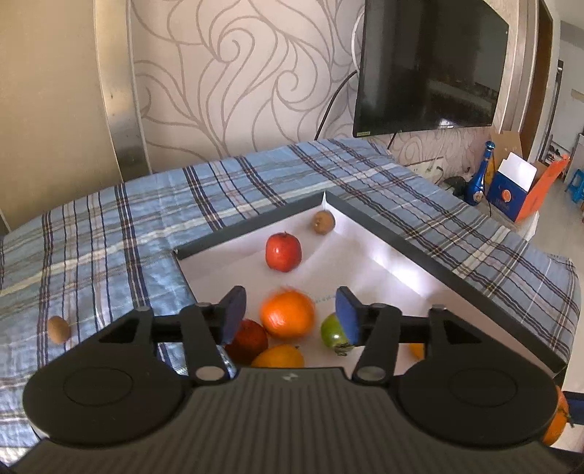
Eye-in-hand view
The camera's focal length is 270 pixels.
> Quick one: depth of point x=357, y=110 in mm?
563
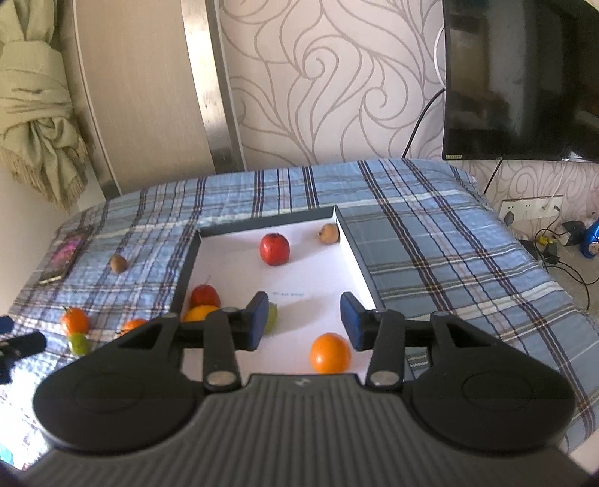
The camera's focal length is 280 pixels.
> Quick one: depth of point x=323, y=196 in mm?
428
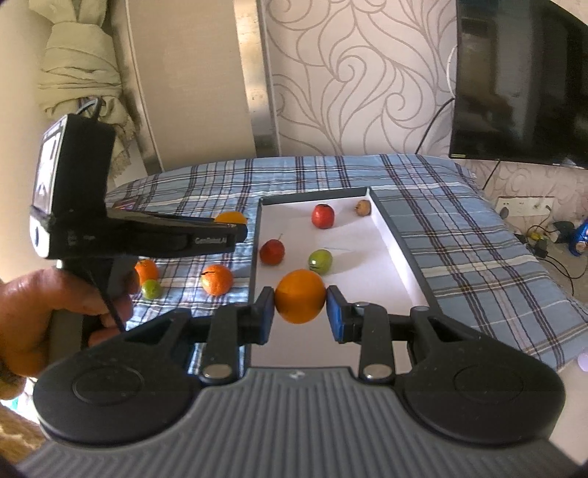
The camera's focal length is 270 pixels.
> Quick one: depth of point x=407, y=115 in mm?
638
